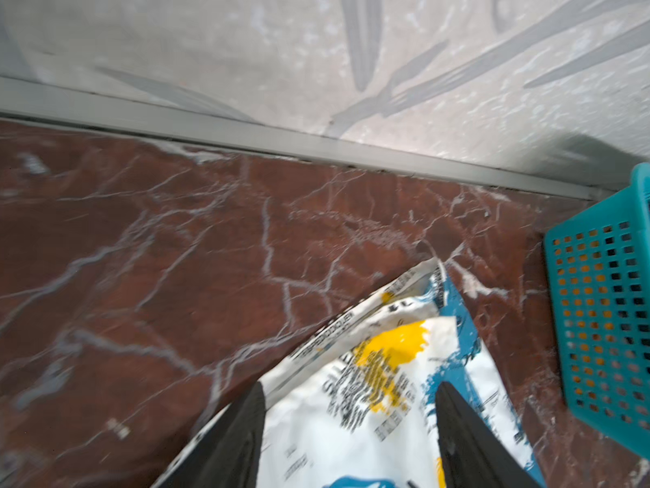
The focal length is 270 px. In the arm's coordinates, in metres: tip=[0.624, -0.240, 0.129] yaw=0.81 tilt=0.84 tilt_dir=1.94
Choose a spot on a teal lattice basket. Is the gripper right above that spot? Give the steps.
Teal lattice basket: at (627, 393)
Where the gripper would land: (284, 364)
Gap right in the image ≈ 0.286 m
Gap up in the image ≈ -0.034 m
Image right, in the arm's axes = (cos(yaw), sin(yaw)) = (cos(0.81), sin(0.81)) = (0.689, 0.724)
Image up, in the arm's axes = (-sin(yaw), cos(yaw)) = (-0.724, 0.689)
Move = gap right · image right + gap up · image up = 0.286 · (0.689, 0.724) + (-0.034) · (-0.724, 0.689) = (0.222, 0.184) m
Target = tip + move = (0.624, -0.240) + (0.222, 0.184) = (0.846, -0.056) m
Length of the move = √(0.222² + 0.184²) = 0.288 m
Lined up (within 0.02 m)? 0.288 ≥ 0.02, so no
